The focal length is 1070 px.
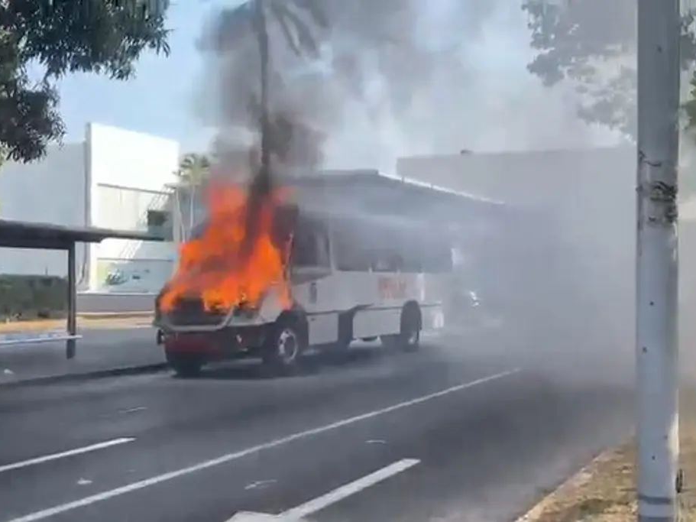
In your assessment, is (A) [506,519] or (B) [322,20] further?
(B) [322,20]

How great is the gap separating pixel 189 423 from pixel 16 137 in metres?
3.89

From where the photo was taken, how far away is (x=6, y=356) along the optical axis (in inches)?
693

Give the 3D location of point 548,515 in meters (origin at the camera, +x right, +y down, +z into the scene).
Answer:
(1.06, 1.34, 5.64)

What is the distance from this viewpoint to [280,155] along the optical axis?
40.7 feet

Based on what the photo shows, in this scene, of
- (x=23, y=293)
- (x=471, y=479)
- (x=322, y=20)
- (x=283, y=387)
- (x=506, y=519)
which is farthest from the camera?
(x=23, y=293)

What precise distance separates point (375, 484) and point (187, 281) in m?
8.16

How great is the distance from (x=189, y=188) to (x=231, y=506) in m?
11.2

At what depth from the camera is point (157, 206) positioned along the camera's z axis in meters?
25.6

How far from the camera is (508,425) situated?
9.46 metres

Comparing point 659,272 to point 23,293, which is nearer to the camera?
point 659,272

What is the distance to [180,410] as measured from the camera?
10.7 m

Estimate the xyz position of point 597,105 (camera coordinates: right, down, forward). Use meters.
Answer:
(2.27, -1.42, 9.74)

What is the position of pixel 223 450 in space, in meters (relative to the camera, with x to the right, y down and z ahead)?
(-0.94, 1.43, 8.08)

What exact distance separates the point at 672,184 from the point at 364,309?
13.2 meters

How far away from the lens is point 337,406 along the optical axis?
10.7 m

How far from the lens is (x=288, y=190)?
44.2 ft

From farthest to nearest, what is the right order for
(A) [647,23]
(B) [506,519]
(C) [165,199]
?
(C) [165,199], (B) [506,519], (A) [647,23]

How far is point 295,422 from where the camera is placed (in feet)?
31.5

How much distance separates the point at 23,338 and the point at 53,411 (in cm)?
502

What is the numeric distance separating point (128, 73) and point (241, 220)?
131 inches

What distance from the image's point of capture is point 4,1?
9.78m

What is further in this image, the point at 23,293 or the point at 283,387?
the point at 23,293
